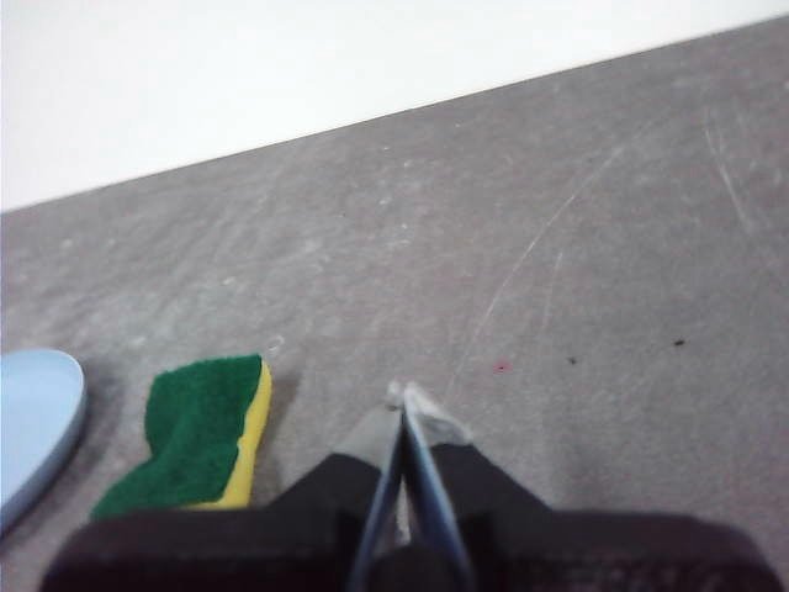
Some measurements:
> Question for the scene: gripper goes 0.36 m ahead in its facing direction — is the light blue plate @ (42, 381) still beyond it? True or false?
false
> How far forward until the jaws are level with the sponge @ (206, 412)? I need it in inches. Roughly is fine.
5
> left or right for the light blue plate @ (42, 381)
left
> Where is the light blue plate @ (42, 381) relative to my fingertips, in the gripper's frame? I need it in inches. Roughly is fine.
left 10, down 5 and forward 9
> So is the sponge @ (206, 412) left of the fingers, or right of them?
left
